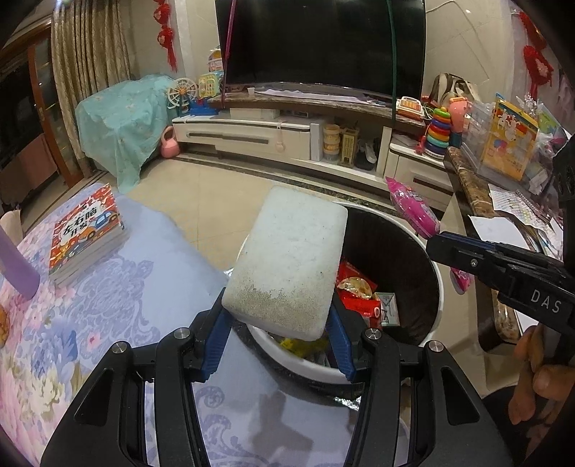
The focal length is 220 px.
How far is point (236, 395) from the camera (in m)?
0.14
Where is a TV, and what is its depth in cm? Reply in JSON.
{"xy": [342, 59], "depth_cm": 81.8}
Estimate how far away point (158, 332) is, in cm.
17.8
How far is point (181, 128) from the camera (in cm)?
146.7
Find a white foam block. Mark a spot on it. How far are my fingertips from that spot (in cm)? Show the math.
Where the fingertips would meet: at (276, 294), depth ≈ 13.1 cm
White foam block: at (282, 281), depth ≈ 9.7 cm
Ahead = object depth - fingertip depth = 9.7 - 13.1 = -3.4 cm
Right of the fingertips ≈ 0.3 cm
Down from the fingertips ≈ -1.5 cm
Distance = sqrt(ahead^2 + right^2 + down^2) = sqrt((-3.4)^2 + 0.3^2 + (-1.5)^2) = 3.7 cm
